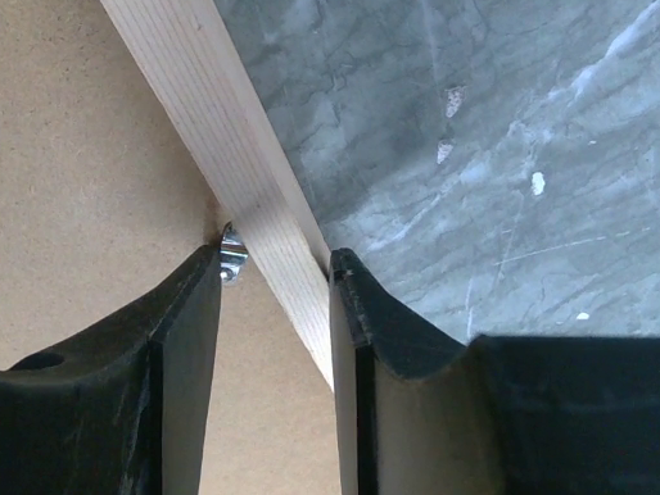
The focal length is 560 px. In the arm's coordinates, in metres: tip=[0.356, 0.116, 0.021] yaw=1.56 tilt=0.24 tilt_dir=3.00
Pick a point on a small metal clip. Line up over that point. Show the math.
Small metal clip: pixel (234, 241)
Where the gripper would land: (277, 227)
Error right in the picture ≈ -0.012 m
Error up in the picture ≈ -0.002 m
Picture right, in the arm's axes = (cos(yaw), sin(yaw)) = (cos(1.56), sin(1.56)) = (0.011, 1.000)
Picture up, in the arm's axes = (-sin(yaw), cos(yaw)) = (-1.000, 0.011)
Move = error right * picture right + error up * picture up = -0.012 * (0.011, 1.000) + (-0.002) * (-1.000, 0.011) = (0.002, -0.012) m
Goal = tip + move = (0.356, 0.116) + (0.002, -0.012) = (0.358, 0.104) m
Length of the move = sqrt(0.002^2 + (-0.012)^2) = 0.012 m
Lined up before the move (within 0.02 m)? 0.012 < 0.02, so yes
